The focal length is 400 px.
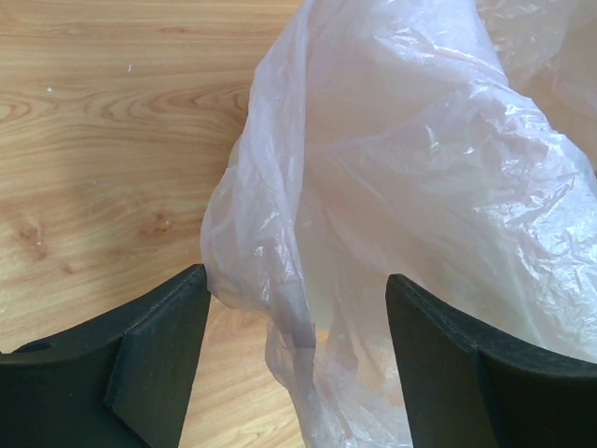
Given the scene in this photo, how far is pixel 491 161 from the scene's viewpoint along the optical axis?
130 mm

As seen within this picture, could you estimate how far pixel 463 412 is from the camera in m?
0.08

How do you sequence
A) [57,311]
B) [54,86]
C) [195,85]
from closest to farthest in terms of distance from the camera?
[57,311], [54,86], [195,85]

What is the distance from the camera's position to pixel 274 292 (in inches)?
5.03

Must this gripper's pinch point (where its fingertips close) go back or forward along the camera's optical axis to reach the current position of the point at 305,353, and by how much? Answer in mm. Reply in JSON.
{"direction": "back", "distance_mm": 18}

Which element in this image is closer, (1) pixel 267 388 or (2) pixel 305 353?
(2) pixel 305 353

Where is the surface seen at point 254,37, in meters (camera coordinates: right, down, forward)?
(-0.044, -0.185, 0.401)

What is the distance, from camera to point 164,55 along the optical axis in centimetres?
35.6

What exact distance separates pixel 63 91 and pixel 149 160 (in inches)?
3.19

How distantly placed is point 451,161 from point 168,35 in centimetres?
31.7

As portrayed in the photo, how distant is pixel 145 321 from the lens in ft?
0.30

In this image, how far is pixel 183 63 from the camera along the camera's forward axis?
14.26 inches

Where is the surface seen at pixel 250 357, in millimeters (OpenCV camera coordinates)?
(-41, 115, 346)

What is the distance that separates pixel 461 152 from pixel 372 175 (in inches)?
1.31

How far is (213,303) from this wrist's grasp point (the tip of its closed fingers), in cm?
20.8

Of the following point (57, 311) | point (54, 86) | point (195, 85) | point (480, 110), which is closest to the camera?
point (480, 110)

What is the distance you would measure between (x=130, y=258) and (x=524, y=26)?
32.0 centimetres

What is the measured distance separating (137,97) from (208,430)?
28.1 centimetres

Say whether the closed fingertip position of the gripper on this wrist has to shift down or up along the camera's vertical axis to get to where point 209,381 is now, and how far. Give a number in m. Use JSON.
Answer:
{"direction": "down", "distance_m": 0.109}

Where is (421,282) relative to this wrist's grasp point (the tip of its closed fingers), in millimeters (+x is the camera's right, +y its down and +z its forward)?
(47, 2, 2)

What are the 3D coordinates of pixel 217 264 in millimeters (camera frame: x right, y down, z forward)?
(-28, 14, 138)

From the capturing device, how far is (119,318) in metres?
0.09

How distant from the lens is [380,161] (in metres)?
0.15

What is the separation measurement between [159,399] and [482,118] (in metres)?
0.13

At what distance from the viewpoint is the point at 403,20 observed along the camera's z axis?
148 millimetres

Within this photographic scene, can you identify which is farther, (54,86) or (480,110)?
(54,86)

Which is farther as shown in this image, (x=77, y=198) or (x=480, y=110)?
(x=77, y=198)
